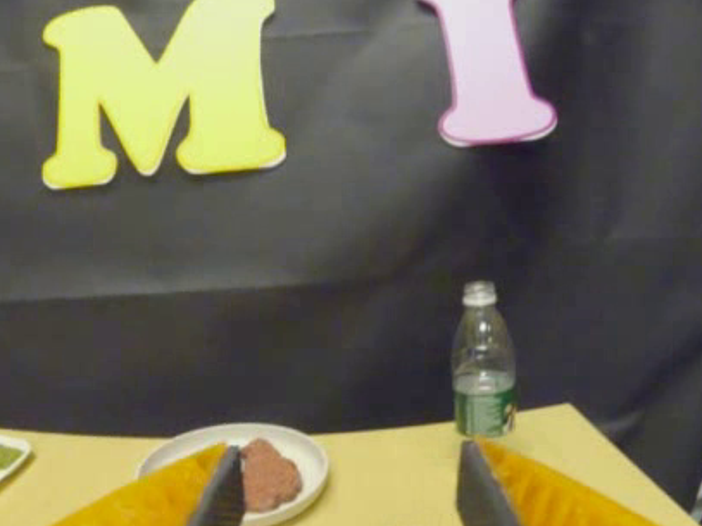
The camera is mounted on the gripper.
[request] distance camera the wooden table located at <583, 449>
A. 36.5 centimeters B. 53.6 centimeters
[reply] B.
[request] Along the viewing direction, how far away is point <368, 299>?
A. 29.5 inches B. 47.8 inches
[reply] A.
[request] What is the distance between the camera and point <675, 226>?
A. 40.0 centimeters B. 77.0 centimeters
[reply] B.
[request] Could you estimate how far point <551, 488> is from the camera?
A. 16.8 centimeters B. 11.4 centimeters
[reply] B.
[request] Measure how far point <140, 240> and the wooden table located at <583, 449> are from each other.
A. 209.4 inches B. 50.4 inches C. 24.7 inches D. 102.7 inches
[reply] C.
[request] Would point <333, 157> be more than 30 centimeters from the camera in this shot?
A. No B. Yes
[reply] B.
